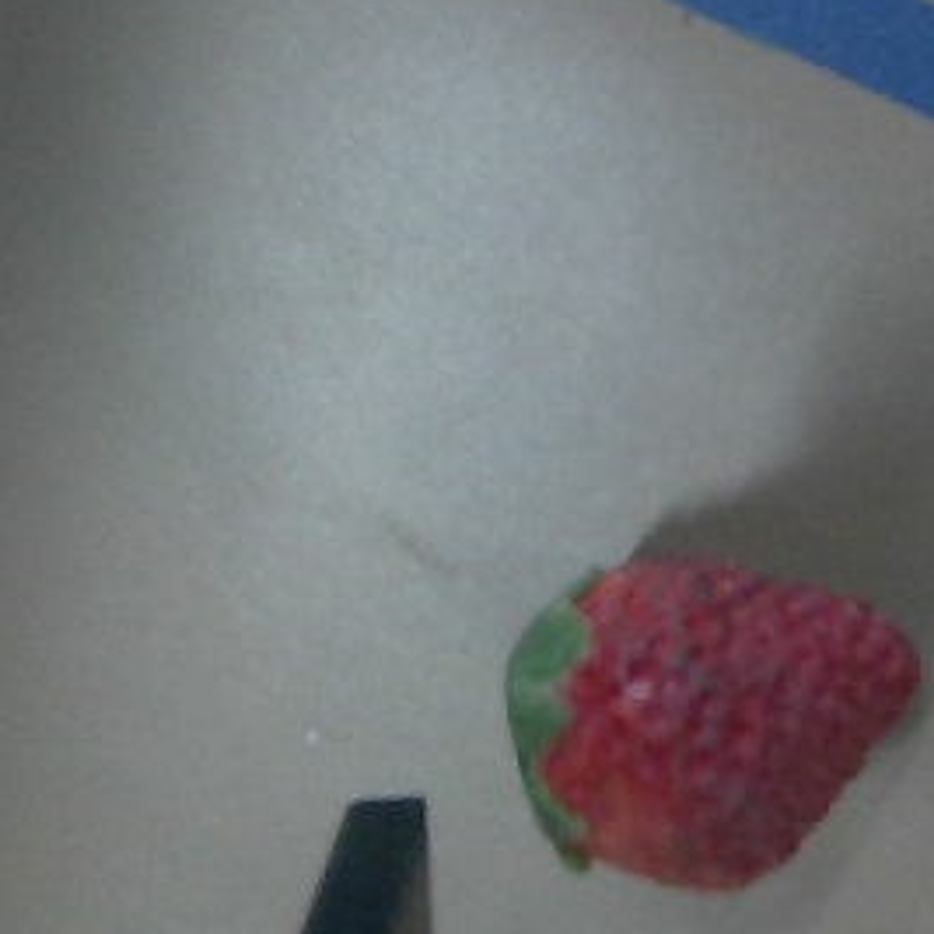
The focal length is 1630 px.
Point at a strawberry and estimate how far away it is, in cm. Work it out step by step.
Pixel: (701, 701)
Endpoints: (508, 687), (866, 754)
Apparent size = √((866 - 508)² + (754 - 687)²) = 364 px
Physical size ≈ 3.5 cm
Distance from the camera = focal length × physical size / apparent size = 1630 × 3.5 / 364 = 15.7 cm
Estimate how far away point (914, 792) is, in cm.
17.1
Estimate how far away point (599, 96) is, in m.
0.161
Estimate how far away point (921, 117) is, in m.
0.153
